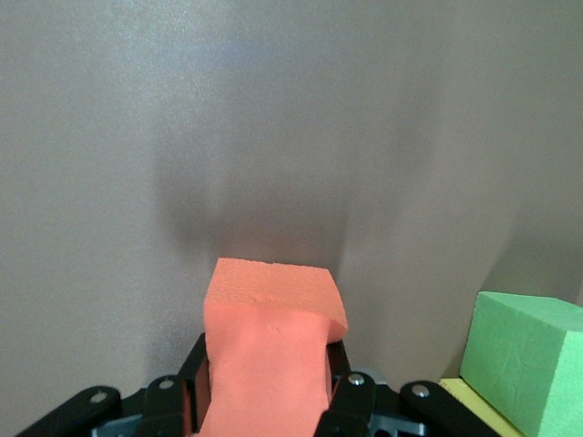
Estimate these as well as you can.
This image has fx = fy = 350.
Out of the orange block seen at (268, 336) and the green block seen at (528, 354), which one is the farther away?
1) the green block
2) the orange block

1

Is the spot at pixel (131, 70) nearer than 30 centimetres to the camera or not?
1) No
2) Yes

2

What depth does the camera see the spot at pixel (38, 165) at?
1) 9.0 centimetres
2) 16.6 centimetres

2

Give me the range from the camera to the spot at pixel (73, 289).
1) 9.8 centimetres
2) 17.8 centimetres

2

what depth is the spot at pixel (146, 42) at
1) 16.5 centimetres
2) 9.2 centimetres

1

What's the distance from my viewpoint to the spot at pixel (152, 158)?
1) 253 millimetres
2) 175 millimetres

2

